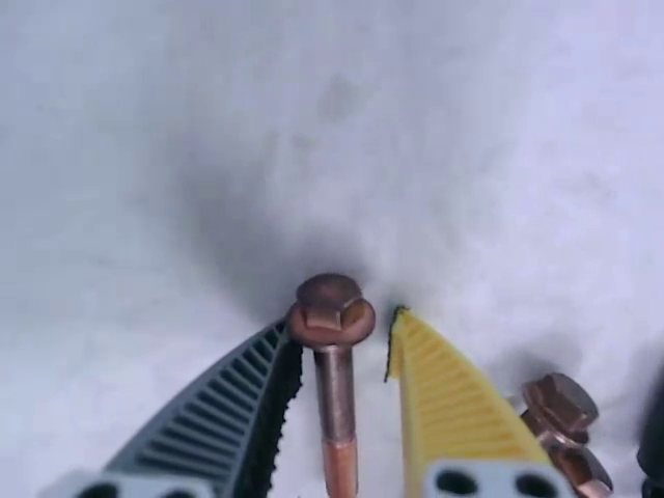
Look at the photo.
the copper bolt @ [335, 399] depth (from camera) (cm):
11.0
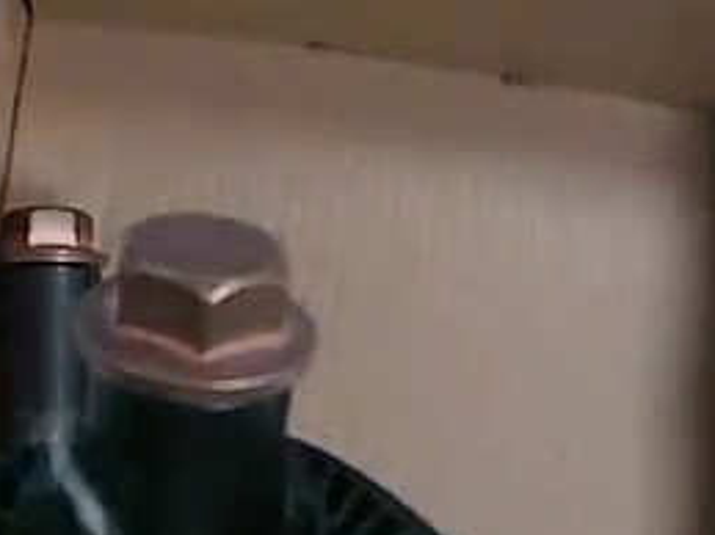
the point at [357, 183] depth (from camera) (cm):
24.4
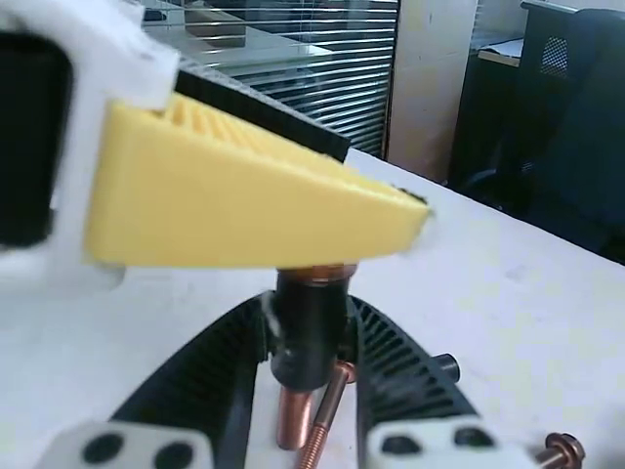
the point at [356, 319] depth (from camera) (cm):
11.6
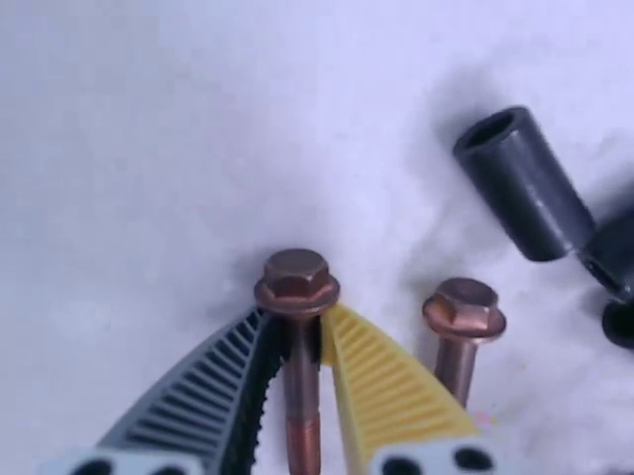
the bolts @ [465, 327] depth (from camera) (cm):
10.8
